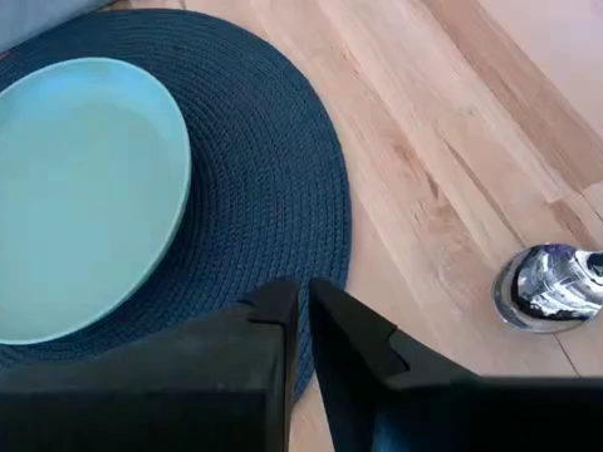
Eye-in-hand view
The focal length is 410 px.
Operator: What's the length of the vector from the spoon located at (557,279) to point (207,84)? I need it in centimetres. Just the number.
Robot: 24.6
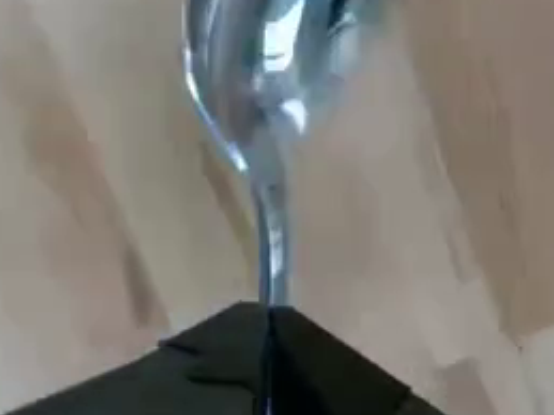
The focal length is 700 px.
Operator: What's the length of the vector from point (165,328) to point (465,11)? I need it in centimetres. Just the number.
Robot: 7.9
